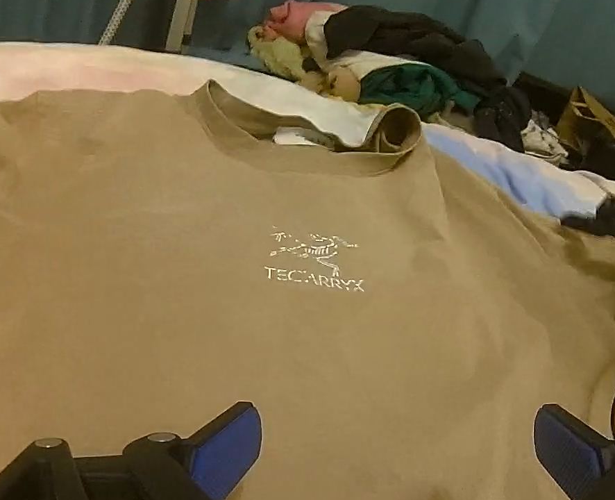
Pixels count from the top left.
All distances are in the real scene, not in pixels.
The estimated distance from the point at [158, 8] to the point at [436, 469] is 132.9 centimeters.
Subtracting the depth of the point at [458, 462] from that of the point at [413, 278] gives 10.0 centimeters.
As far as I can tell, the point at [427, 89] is 123.5 centimeters from the camera.
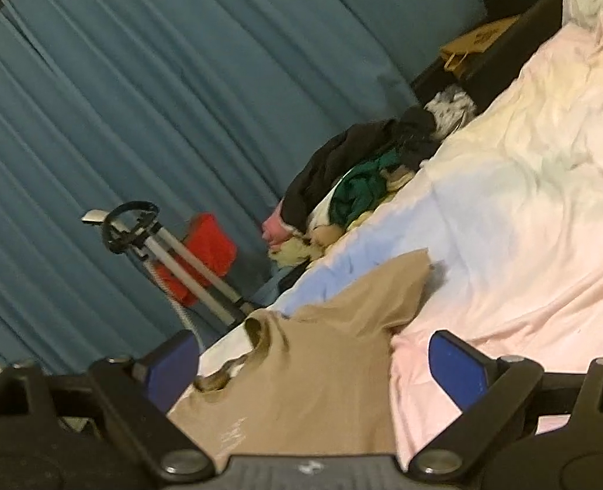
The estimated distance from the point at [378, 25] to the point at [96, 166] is 133.1 centimeters.
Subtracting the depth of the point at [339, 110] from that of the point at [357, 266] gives -102.6 centimeters.
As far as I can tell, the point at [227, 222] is 179.2 centimeters from the camera.
